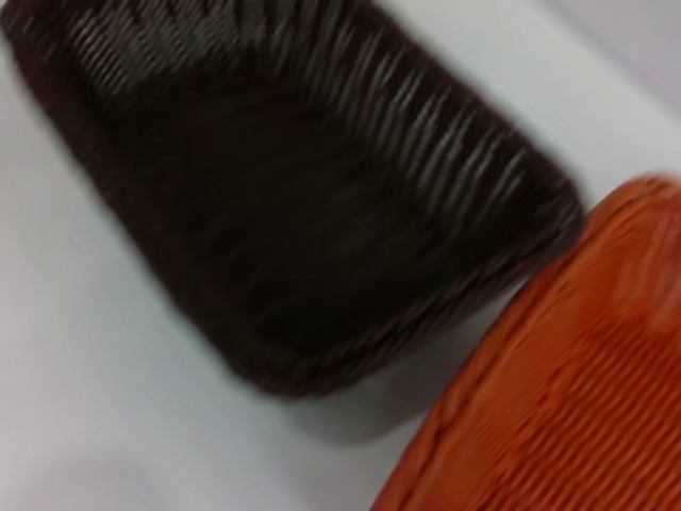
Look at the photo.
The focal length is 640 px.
Prompt: Where in the image do you see an orange basket, and how far from the camera (in cm)?
Response: column 564, row 395, 34.0 centimeters

